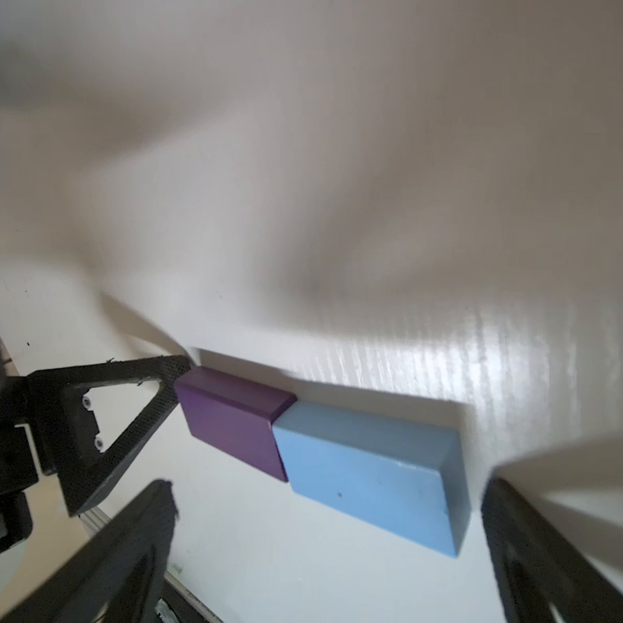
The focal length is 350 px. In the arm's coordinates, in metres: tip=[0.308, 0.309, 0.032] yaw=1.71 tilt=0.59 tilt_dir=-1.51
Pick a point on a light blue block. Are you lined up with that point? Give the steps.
Light blue block: at (370, 485)
Where the gripper would land: (344, 477)
Offset right in the picture ≈ 0.008 m
Offset up in the picture ≈ 0.003 m
Picture right, in the arm's axes = (cos(yaw), sin(yaw)) = (cos(1.71), sin(1.71)) = (-0.139, 0.990)
Picture up, in the arm's axes = (-sin(yaw), cos(yaw)) = (-0.990, -0.139)
Move = offset right × picture right + offset up × picture up = 0.008 × (-0.139, 0.990) + 0.003 × (-0.990, -0.139) = (-0.004, 0.008) m
Goal = tip + move = (0.308, 0.309) + (-0.004, 0.008) = (0.304, 0.317) m
Length of the move = √((-0.004)² + 0.008²) = 0.009 m
Lined up (within 0.02 m)? 0.009 < 0.02, so yes
